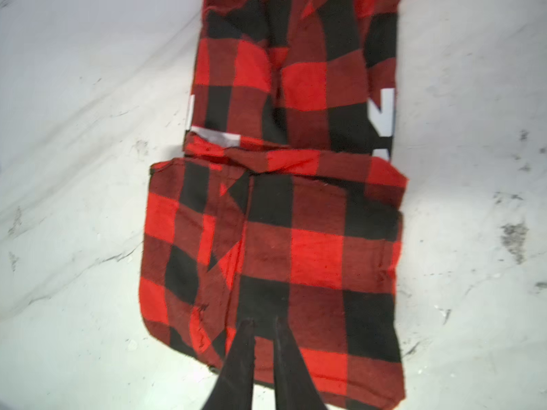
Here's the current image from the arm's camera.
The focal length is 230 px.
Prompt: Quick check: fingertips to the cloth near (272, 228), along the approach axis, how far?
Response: It's 9.7 cm.

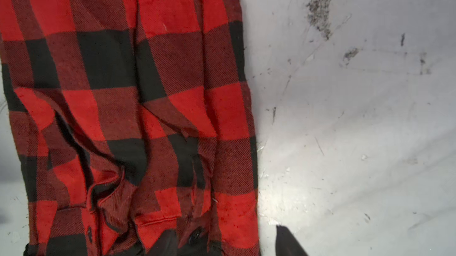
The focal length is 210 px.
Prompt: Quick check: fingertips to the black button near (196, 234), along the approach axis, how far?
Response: It's 4.8 cm.

